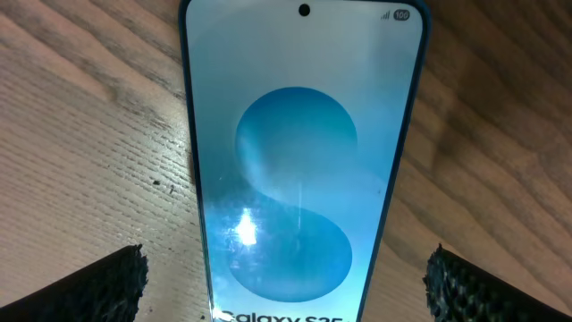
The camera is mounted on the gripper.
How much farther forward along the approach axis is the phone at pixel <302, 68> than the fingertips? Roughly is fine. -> 26 mm ahead.
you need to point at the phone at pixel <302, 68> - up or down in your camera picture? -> Needs to go up.
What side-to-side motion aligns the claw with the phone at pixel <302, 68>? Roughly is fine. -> 5 mm right, more or less.
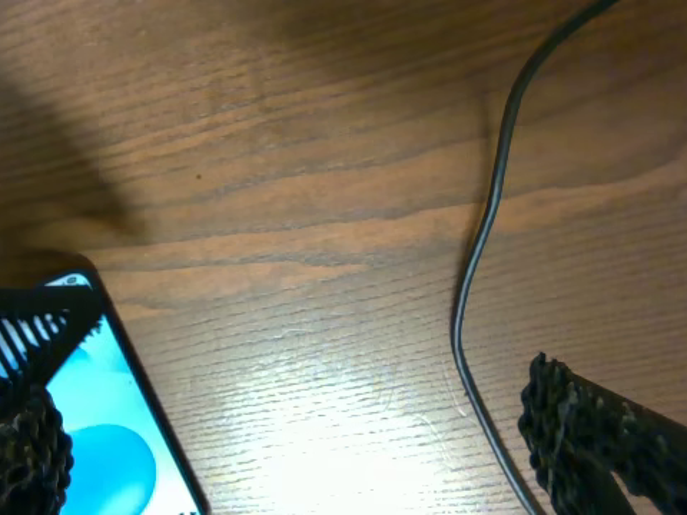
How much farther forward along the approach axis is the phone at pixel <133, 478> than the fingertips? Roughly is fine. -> 101 mm ahead.
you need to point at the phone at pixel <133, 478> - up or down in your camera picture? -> Needs to go down.
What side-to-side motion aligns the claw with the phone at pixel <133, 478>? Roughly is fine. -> 77 mm left, more or less.
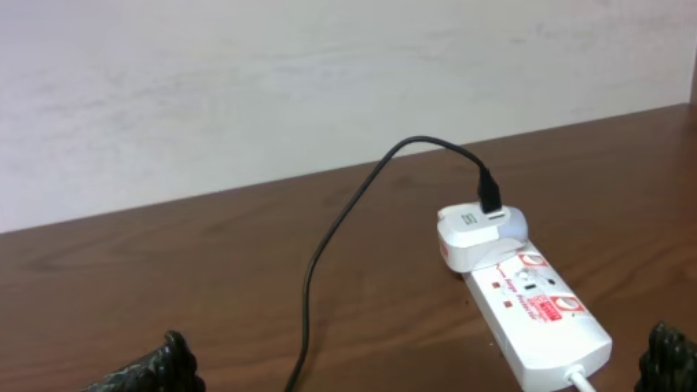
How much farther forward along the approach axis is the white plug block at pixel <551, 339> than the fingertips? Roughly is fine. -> 153 mm ahead.
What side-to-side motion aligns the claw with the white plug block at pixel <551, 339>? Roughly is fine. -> 87 mm right, more or less.
